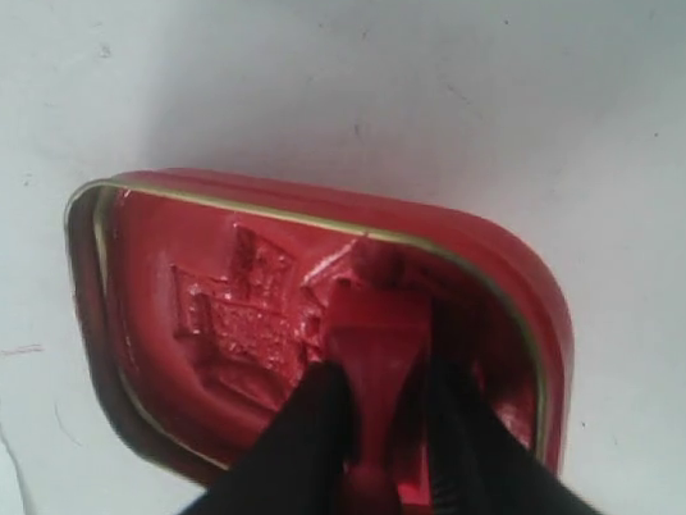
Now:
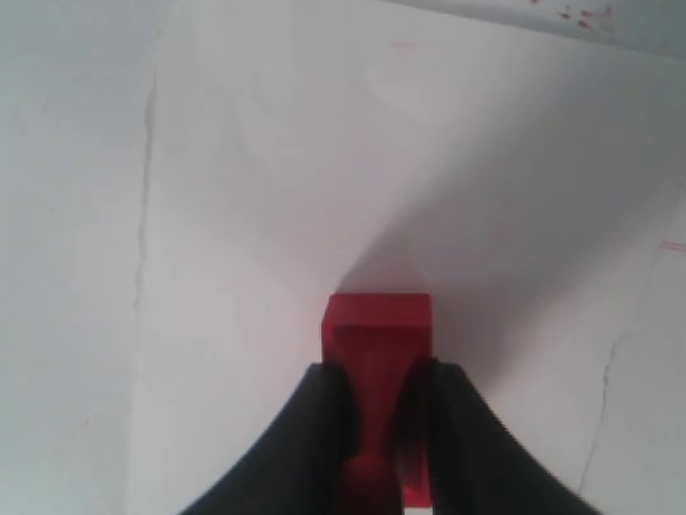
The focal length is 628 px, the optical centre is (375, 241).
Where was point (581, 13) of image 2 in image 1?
out of view
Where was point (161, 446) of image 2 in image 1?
out of view
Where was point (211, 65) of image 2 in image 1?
out of view
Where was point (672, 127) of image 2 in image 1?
out of view
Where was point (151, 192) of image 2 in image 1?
out of view
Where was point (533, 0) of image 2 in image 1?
out of view
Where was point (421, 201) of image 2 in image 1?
out of view
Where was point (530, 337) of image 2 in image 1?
out of view
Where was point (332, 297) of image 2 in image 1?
out of view
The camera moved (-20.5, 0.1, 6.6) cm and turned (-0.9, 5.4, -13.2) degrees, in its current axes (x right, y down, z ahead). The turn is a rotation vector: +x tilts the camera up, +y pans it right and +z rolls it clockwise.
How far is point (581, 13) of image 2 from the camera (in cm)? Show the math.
Match in image 1: out of view, so can't triangulate
Estimated depth ≈ 11.6 cm
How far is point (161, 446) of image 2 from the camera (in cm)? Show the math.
Match in image 1: out of view, so can't triangulate
Estimated depth ≈ 14.9 cm
